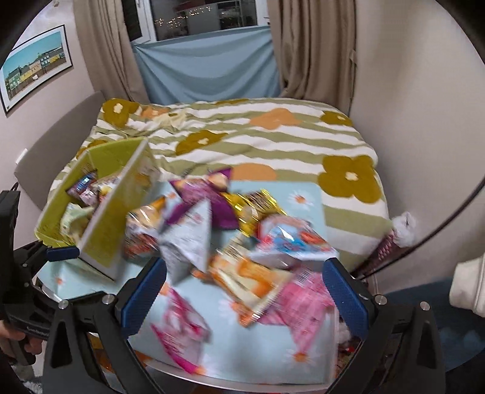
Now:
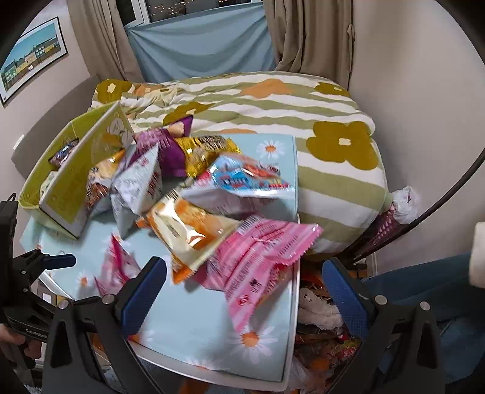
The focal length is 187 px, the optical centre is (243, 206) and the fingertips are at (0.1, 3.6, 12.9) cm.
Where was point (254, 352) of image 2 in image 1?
[305, 365]
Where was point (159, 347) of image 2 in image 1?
[226, 375]
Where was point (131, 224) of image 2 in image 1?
[183, 273]
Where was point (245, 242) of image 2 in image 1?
[305, 292]
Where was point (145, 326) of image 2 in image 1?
[208, 360]
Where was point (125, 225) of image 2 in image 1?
[179, 275]
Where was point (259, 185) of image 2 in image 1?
[313, 249]
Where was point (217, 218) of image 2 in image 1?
[275, 271]
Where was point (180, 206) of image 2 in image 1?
[242, 263]
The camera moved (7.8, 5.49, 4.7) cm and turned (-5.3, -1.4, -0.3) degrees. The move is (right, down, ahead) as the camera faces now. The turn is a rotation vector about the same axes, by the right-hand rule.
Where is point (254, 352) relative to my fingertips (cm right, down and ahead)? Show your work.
Match in image 1: (305, 365)
Lens distortion: too large to triangulate
Depth by eye ≈ 15.0 cm
Right of the camera ≈ 1.2 cm
Down from the camera ≈ 15.1 cm
Offset = (right, down, depth) - fingertips = (1.2, 15.1, 15.0) - (0.1, 3.6, 12.9) = (1.1, 11.5, 2.1) cm
Between the fingers? no
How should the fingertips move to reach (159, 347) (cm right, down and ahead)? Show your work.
Match in image 1: (226, 375)
Lens distortion: too large to triangulate
Depth by eye ≈ 15.7 cm
Right of the camera ≈ -9.9 cm
Down from the camera ≈ 16.7 cm
Offset = (right, down, depth) - fingertips = (-9.9, 16.7, 15.7) - (0.1, 3.6, 12.9) = (-10.0, 13.1, 2.8) cm
Between the fingers? no
